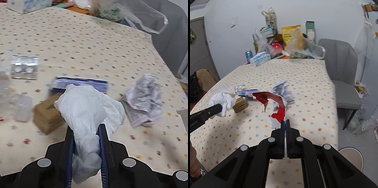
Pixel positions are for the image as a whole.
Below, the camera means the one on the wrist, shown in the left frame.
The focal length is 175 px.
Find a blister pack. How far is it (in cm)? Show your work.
Position in the image: (24, 67)
Endpoints: (23, 79), (24, 56)
Size in pixels = √((24 − 23)² + (79 − 56)²) = 23 px
Real size ≈ 3.5 cm
Depth = focal length × real size / size in pixels = 175 × 3.5 / 23 = 26.6 cm
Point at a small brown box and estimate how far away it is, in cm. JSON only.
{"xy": [46, 115], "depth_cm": 18.7}
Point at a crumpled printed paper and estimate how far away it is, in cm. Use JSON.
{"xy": [143, 99], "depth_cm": 24.1}
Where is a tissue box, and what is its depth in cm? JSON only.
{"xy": [29, 0], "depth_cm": 47.7}
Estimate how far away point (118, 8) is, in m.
0.483
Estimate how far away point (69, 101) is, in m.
0.125
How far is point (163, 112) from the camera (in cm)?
29.1
